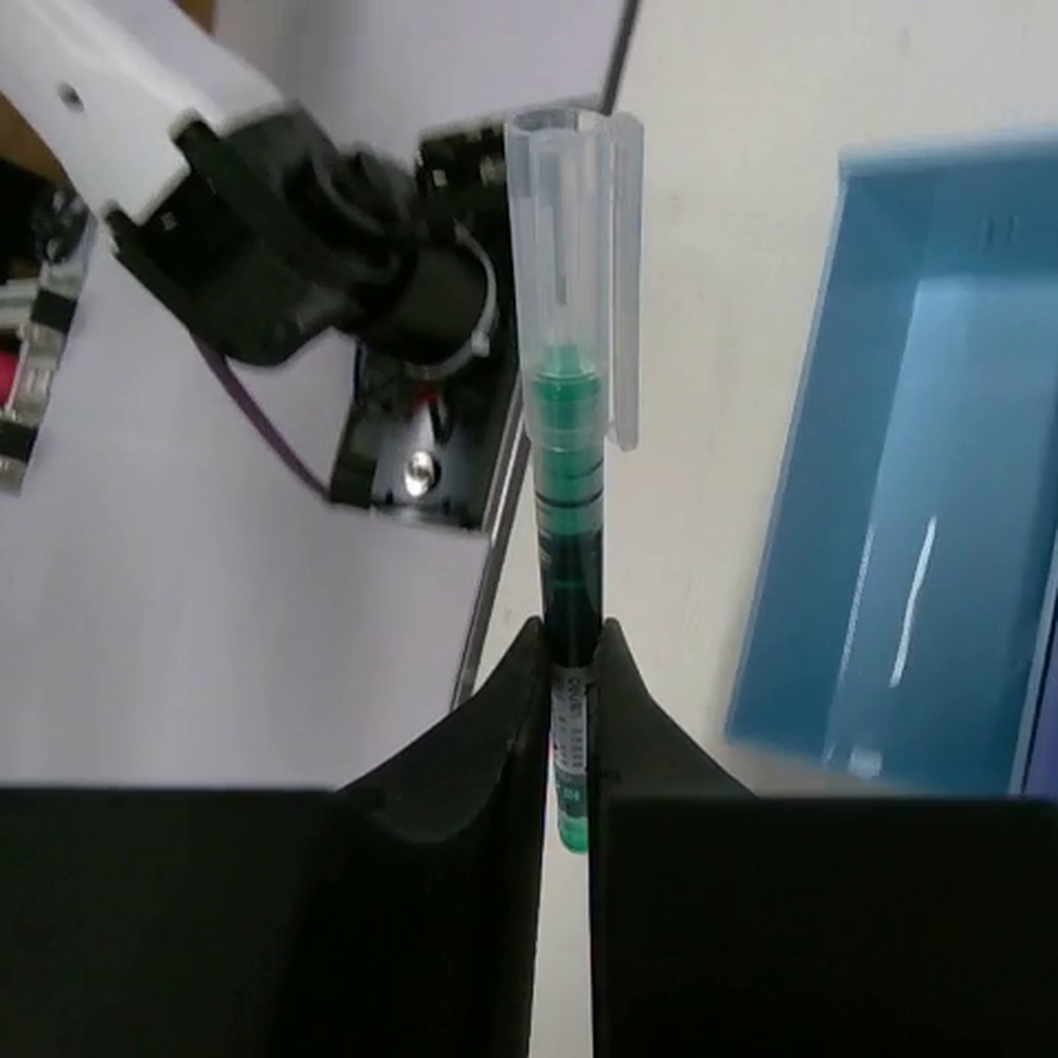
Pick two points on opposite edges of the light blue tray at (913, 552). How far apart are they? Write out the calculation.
True size ≈ 18.4 cm
Edges: (868, 776), (994, 149)
Size in pixels = √((994 − 868)² + (776 − 149)²) = 640 px
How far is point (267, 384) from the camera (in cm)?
51.2
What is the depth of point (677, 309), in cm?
35.6
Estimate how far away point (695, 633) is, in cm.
32.4
